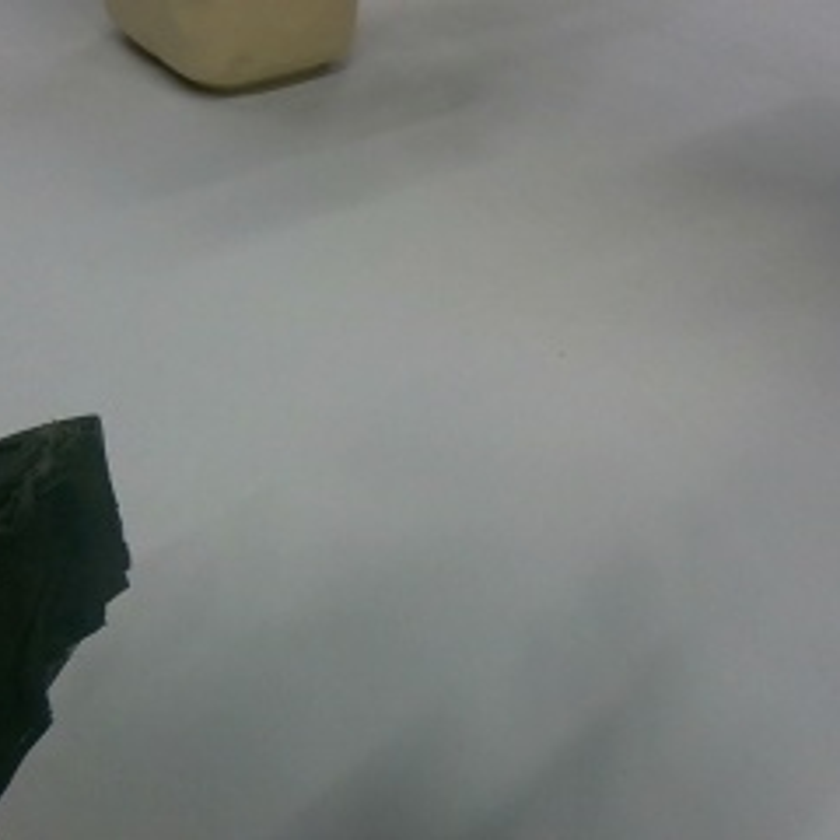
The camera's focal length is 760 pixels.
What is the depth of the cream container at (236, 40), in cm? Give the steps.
Real size ≈ 8.6 cm
Opposite edges: (131, 45), (351, 45)
Size in pixels = 351 − 131 = 220 px
Depth = focal length × real size ÷ size in pixels = 760 × 8.6 ÷ 220 = 29.7 cm
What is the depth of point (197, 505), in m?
0.171
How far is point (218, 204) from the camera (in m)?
0.246
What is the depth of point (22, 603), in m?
0.069
